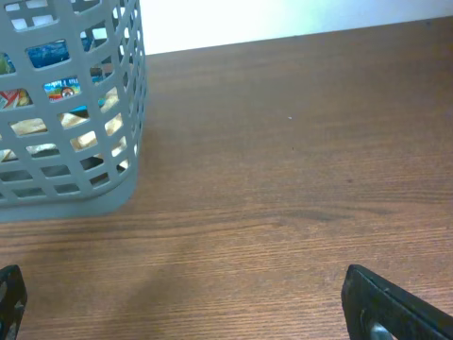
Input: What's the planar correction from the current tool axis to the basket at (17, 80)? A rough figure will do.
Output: Go 10 centimeters left and 4 centimeters up.
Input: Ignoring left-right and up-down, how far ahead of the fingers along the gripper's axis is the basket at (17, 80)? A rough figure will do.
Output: Approx. 11 centimeters.
